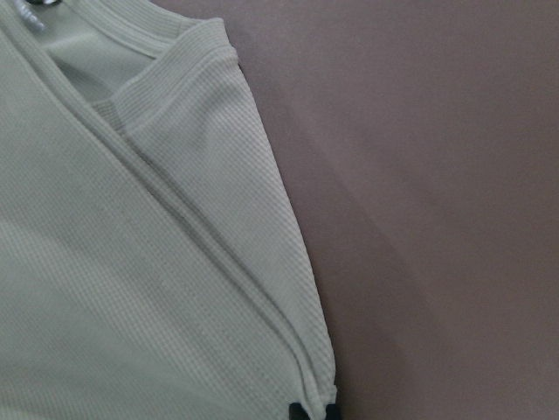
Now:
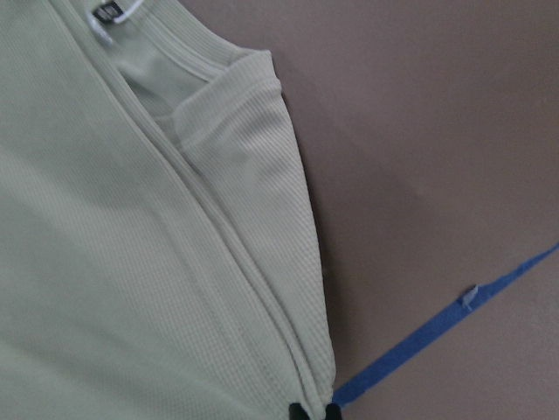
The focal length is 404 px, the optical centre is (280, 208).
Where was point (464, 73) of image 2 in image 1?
out of view
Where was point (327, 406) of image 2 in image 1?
on the gripper
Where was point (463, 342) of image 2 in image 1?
out of view
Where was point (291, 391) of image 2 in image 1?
moved
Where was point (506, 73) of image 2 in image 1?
out of view
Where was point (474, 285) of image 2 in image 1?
out of view
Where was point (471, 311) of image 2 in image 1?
out of view
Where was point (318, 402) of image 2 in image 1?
moved
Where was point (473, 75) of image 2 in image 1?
out of view
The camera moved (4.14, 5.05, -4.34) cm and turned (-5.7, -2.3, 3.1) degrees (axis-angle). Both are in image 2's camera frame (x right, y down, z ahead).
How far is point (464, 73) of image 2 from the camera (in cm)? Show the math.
Same point in image 1: out of view, so can't triangulate
Depth by eye ≈ 20.7 cm
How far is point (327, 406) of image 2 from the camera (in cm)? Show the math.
Same point in image 1: it moves with the camera, so can't triangulate
Depth by eye ≈ 15.7 cm
